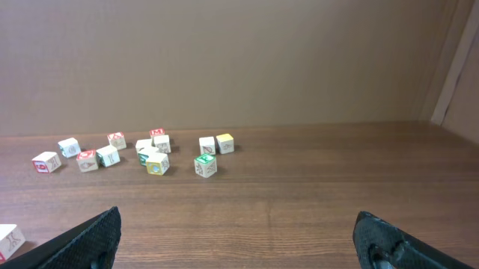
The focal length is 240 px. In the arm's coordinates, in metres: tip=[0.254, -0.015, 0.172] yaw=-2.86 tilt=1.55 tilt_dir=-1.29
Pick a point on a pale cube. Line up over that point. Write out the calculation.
Pale cube: at (157, 161)
Going straight down, the gripper lands: below the picture
Error right in the picture ≈ -0.149 m
Error up in the picture ≈ 0.306 m
Picture right, in the arm's axes = (cos(yaw), sin(yaw)) = (cos(-2.86), sin(-2.86)) = (-0.961, -0.278)
Picture up, in the arm's axes = (-sin(yaw), cos(yaw)) = (0.278, -0.961)
Move = error right × picture right + error up × picture up = -0.149 × (-0.961, -0.278) + 0.306 × (0.278, -0.961) = (0.228, -0.253) m
New position = tip + move = (0.254, -0.015) + (0.228, -0.253) = (0.482, -0.268) m
Length of the move = √(0.228² + (-0.253)²) = 0.341 m
Lined up to begin with (within 0.02 m)? 0.341 ≥ 0.02, so no
